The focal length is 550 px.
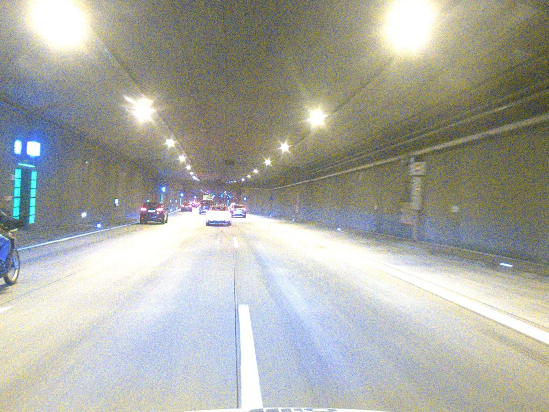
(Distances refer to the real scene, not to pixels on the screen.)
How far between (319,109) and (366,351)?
1557 centimetres

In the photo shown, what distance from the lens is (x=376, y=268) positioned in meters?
13.6

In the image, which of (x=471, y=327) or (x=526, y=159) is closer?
(x=471, y=327)

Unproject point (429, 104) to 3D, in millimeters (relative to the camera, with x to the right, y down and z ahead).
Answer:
(5259, -3292, 18954)

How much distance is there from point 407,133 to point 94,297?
16239 mm

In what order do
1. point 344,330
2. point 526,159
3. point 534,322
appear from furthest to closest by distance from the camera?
1. point 526,159
2. point 534,322
3. point 344,330

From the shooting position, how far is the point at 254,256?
16413mm

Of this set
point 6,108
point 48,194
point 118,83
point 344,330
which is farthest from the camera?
point 48,194

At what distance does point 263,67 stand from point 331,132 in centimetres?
1278

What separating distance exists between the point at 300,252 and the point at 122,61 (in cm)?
766

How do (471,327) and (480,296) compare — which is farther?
(480,296)

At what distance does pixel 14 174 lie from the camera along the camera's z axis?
70.2ft

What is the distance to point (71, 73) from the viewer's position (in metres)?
16.5

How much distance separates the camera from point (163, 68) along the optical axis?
15288 mm

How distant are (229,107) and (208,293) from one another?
509 inches

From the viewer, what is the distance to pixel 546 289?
1023 cm

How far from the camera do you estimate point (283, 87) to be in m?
17.2

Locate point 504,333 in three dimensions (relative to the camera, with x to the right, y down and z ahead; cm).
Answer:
(277, 147, 675)

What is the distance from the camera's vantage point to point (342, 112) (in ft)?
68.8

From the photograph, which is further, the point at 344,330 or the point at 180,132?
the point at 180,132

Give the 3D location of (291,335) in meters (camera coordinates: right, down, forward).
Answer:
(0.20, 1.43, 6.42)

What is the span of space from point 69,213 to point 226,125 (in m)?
9.92

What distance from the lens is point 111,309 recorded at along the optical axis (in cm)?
796
